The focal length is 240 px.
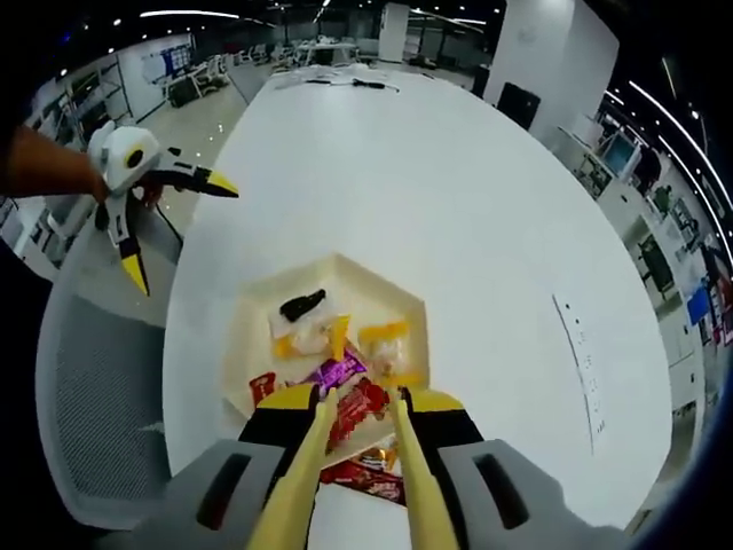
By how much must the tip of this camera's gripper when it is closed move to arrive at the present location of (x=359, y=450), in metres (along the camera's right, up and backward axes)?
(-0.014, -0.090, -0.042)

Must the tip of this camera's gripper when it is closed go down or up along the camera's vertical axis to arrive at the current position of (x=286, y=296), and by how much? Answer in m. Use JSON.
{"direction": "up", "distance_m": 0.037}

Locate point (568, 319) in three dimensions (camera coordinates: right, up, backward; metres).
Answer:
(0.339, -0.064, -0.287)

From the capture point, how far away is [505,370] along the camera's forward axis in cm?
24.7

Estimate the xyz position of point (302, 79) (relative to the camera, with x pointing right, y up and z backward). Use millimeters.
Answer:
(-278, 940, -817)

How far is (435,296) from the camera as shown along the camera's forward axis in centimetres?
29.5

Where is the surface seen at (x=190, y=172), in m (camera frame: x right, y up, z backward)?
(-0.216, 0.136, -0.225)

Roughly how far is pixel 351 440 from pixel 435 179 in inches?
17.65

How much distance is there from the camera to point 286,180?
1.292 ft

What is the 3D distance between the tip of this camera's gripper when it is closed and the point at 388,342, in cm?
10.6

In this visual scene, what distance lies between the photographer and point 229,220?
13.24 inches

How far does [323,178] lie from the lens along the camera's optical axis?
0.400m

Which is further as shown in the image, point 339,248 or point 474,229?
point 474,229

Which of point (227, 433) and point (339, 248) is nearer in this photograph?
point (227, 433)

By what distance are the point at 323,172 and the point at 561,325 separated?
49.0cm

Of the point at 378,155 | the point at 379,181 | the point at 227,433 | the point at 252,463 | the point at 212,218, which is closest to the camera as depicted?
the point at 252,463

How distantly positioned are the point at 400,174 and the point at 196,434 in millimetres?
512

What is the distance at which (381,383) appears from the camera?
0.712ft

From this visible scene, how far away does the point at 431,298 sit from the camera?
0.292 meters

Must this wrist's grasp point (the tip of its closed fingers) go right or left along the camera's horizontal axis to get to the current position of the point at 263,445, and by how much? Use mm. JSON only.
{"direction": "left", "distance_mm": 42}

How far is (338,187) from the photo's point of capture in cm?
38.9

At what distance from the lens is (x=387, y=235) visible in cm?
34.0

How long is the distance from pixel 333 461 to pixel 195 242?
0.352 metres

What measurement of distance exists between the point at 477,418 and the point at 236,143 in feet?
2.336

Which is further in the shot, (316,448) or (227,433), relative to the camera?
(227,433)

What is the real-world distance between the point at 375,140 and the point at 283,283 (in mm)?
421

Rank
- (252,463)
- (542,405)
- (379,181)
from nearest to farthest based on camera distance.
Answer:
1. (252,463)
2. (542,405)
3. (379,181)
